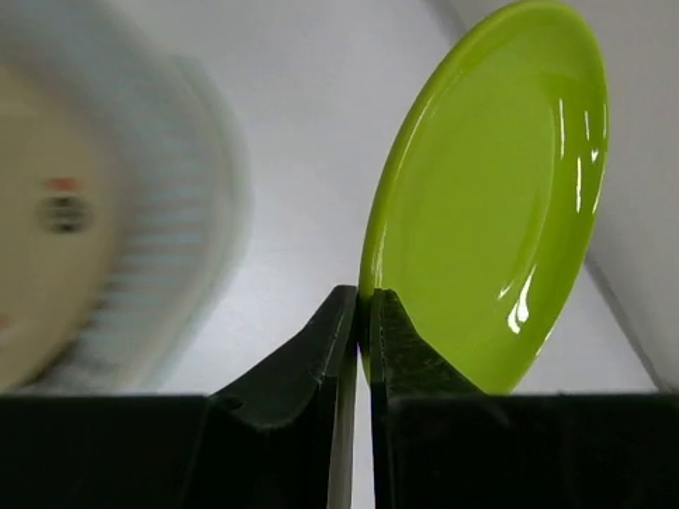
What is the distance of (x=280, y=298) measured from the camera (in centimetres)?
39.7

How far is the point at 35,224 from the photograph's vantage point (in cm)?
27.3

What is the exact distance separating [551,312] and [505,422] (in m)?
0.215

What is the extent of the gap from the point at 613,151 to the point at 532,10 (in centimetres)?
44.0

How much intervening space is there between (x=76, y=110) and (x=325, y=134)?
0.187 m

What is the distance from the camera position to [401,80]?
0.482 metres

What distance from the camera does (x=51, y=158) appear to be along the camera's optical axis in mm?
277

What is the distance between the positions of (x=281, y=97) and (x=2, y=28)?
0.186 m

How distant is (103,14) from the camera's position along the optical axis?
0.317m

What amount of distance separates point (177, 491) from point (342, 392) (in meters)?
0.067

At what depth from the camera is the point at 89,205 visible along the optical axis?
0.947ft

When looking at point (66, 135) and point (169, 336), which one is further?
point (169, 336)

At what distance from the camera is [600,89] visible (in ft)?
0.649

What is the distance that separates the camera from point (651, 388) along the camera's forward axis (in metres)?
0.889

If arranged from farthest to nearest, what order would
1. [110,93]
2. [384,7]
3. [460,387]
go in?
[384,7], [110,93], [460,387]

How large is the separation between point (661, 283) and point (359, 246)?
0.458 m

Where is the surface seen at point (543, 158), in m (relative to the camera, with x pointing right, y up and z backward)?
(0.077, 0.036, -0.200)

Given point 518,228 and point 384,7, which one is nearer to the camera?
point 518,228

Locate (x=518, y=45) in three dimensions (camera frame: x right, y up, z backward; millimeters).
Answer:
(55, 65, -164)

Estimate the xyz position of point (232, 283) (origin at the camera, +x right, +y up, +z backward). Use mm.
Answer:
(-70, -19, -373)

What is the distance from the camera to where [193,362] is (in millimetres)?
354

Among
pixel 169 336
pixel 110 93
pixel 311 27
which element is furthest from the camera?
pixel 311 27

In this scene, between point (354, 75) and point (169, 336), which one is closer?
point (169, 336)
